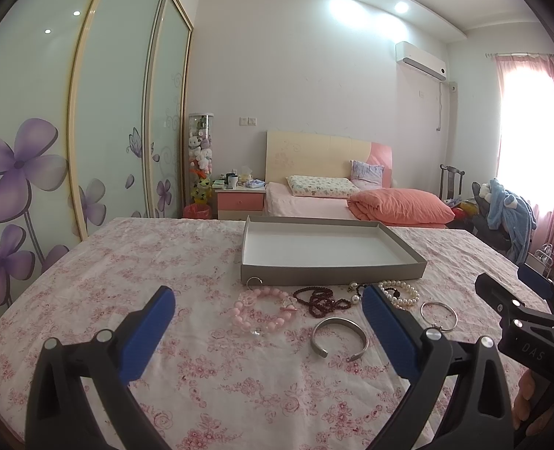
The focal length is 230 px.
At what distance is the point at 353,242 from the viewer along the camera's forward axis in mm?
478

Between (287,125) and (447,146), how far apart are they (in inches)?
95.34

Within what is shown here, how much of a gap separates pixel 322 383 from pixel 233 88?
96.47 inches

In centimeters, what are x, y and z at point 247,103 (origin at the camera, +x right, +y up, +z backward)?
(-29.5, 125.4, -207.7)

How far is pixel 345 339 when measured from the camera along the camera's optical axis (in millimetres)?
232

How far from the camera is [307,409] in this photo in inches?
5.83

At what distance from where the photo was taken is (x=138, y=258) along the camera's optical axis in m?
0.353

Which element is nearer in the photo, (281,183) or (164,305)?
(164,305)

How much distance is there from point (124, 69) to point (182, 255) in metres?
1.271

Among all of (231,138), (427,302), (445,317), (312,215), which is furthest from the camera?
(231,138)

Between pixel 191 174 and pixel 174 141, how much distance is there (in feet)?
1.240

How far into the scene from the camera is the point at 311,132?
7.414 feet

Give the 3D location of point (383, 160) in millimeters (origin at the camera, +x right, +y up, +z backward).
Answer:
(1251, 747, -2353)

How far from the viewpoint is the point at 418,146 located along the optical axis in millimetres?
2432

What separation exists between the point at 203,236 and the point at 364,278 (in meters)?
0.326

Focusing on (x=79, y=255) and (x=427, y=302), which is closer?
(x=427, y=302)

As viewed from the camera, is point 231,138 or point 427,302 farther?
point 231,138

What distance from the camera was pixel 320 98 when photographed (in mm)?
2130

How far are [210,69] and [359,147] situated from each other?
72.25 inches

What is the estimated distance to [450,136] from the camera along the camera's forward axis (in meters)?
2.369

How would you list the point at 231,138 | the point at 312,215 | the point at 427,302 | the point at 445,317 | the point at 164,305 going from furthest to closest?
the point at 231,138 > the point at 312,215 > the point at 427,302 > the point at 445,317 > the point at 164,305

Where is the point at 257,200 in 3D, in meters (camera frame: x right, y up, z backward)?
(-0.184, 0.232, -2.085)

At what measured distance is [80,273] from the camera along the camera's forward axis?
0.271 meters
